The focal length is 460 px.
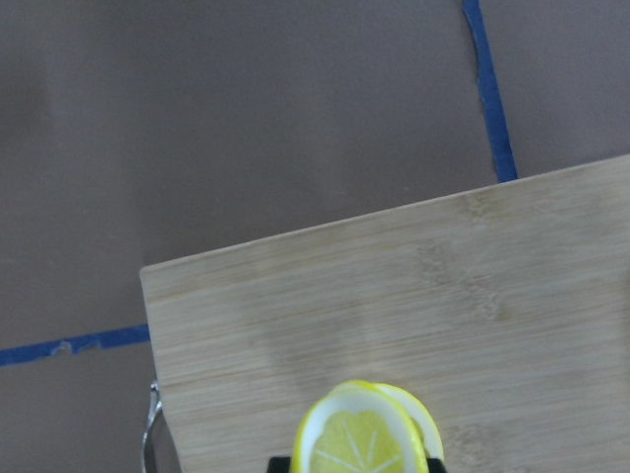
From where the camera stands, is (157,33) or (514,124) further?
(157,33)

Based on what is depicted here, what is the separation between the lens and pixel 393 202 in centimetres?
25.9

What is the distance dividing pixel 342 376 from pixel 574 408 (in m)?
0.117

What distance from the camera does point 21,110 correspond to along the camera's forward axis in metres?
0.291

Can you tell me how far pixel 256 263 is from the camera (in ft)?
0.832

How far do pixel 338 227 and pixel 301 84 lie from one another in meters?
0.088

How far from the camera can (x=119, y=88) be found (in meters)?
0.282

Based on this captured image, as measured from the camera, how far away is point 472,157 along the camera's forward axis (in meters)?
0.253

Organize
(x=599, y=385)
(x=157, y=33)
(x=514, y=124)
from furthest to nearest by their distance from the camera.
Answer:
(x=157, y=33)
(x=514, y=124)
(x=599, y=385)

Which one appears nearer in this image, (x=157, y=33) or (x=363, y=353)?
(x=363, y=353)

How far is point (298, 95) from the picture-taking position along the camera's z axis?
266 millimetres

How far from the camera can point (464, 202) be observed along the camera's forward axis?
23.9 centimetres

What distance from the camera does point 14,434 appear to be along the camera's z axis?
0.934ft

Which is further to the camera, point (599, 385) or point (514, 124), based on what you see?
point (514, 124)

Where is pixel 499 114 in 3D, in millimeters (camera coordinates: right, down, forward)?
(102, -67, 251)

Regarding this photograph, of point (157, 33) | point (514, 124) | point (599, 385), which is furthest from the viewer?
point (157, 33)

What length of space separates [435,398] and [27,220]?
26.6 centimetres

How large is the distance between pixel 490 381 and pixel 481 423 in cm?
2.2

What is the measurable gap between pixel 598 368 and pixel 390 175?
145mm

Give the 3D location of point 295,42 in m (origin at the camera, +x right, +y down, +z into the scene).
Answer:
(-0.012, -0.114, 0.267)

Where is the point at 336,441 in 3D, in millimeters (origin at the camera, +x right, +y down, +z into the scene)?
(7, 65, 144)

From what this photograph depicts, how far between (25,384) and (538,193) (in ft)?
1.051

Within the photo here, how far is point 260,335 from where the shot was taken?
252 mm
